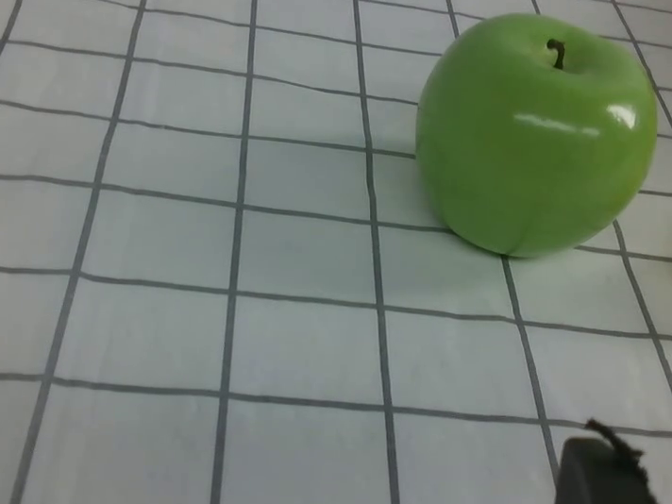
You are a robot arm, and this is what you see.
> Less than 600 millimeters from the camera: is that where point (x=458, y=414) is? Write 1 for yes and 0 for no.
1
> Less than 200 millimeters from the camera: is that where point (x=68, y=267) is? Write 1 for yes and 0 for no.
0
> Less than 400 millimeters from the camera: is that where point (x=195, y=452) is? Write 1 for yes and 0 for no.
1
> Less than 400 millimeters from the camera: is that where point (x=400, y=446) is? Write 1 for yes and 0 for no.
1
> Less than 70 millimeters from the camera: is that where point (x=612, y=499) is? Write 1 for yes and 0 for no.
0
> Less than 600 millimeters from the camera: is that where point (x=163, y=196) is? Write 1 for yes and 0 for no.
1
